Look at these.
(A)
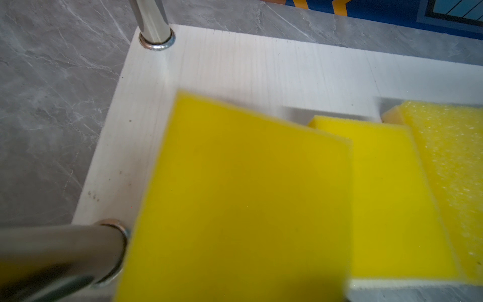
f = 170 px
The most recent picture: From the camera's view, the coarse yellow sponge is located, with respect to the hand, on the right.
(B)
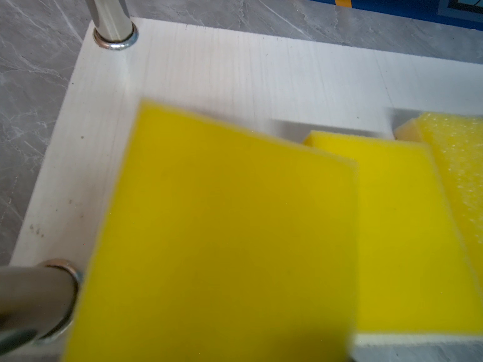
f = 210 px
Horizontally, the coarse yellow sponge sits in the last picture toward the right.
